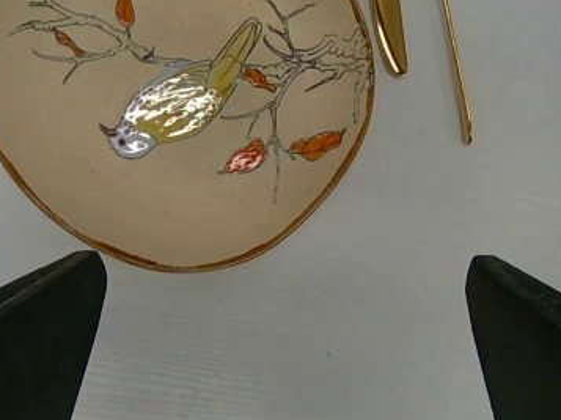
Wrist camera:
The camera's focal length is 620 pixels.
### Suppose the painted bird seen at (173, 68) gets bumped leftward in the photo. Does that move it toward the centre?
no

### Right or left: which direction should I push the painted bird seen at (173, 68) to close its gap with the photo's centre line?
right

